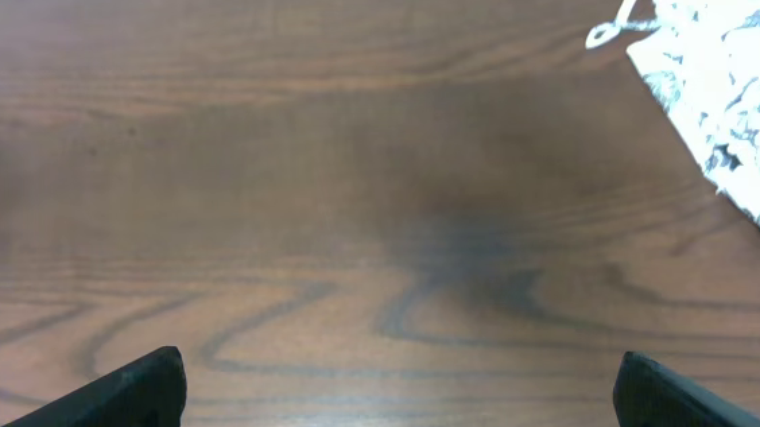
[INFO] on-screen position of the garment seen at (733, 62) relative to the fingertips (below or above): above
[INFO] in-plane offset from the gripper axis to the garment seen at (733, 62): 268 mm to the right and 45 mm up
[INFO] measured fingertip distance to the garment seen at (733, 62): 407 mm
